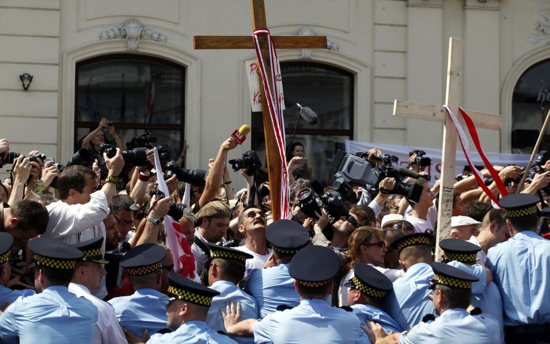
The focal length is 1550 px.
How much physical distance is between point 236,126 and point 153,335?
50.7 ft

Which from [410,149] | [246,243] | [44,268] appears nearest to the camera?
[44,268]

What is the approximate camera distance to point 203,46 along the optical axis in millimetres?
12984

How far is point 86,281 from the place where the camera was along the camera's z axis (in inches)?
358

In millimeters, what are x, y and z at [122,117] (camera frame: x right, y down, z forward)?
(-2348, -832, 23844)

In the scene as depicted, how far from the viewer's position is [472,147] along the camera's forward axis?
83.1ft

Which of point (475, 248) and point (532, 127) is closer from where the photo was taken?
point (475, 248)

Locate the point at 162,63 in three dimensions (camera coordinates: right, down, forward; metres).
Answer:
(-1.75, -1.69, 24.11)

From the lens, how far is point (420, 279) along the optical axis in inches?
388

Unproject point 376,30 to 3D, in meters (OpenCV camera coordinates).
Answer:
(1.62, -2.26, 24.75)

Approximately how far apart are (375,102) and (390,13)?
4.83ft

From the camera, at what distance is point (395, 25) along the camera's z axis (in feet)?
81.8

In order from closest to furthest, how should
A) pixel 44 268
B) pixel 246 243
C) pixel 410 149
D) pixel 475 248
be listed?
pixel 44 268 → pixel 475 248 → pixel 246 243 → pixel 410 149

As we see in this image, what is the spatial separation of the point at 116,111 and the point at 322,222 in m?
11.9

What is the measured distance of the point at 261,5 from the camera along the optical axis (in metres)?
12.7

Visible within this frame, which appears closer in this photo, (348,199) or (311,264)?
(311,264)

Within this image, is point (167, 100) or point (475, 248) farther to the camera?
point (167, 100)

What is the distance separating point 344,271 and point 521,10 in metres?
15.3

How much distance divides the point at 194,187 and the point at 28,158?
13.8 feet

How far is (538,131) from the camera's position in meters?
25.8

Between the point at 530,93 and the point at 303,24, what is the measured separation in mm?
4278

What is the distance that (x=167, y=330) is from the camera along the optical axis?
27.3 feet

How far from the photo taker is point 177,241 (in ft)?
37.8
